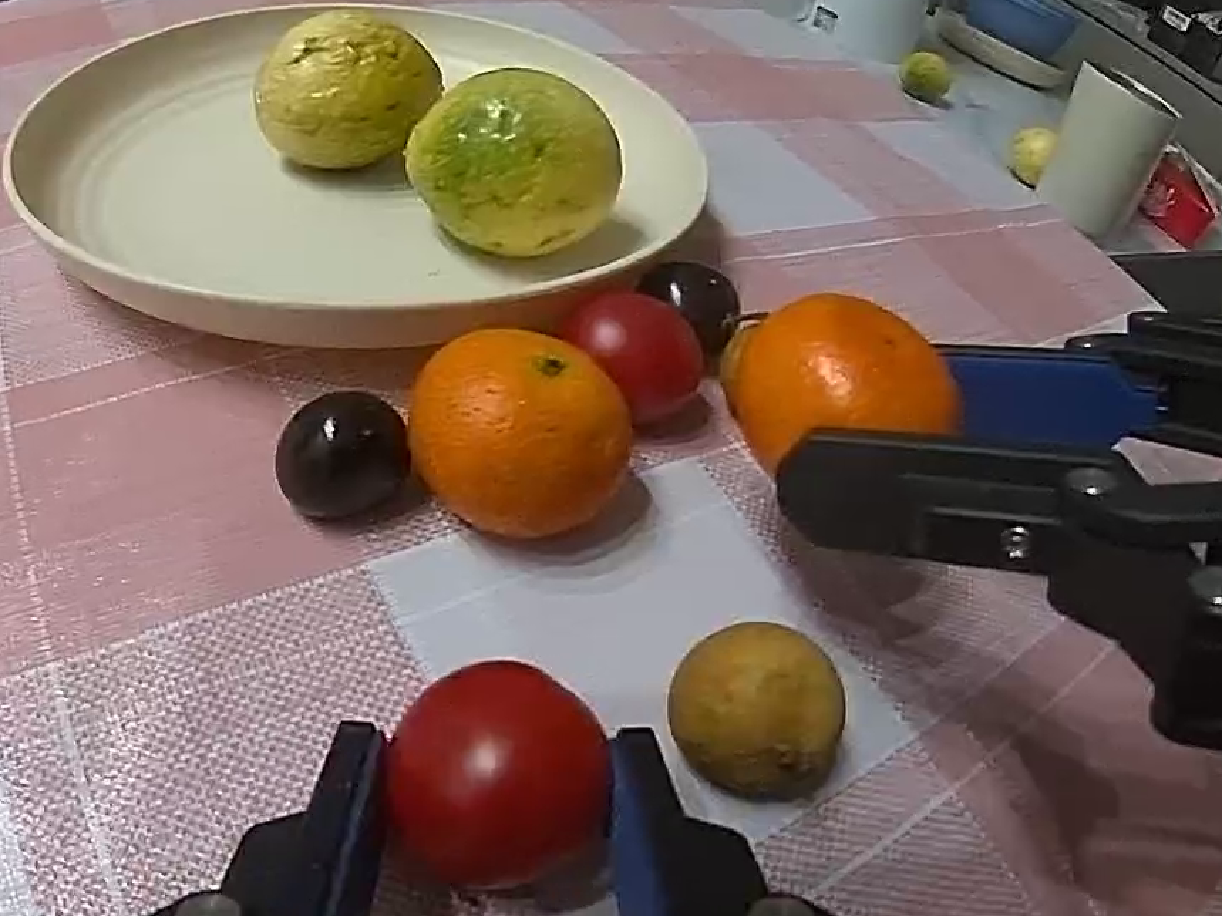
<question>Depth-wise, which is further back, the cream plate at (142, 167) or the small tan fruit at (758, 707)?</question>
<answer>cream plate</answer>
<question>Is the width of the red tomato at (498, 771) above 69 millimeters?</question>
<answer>Nope.</answer>
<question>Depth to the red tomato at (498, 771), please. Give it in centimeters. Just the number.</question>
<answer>11.0</answer>
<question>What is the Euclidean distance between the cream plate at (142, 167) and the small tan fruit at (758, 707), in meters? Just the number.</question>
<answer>0.227</answer>
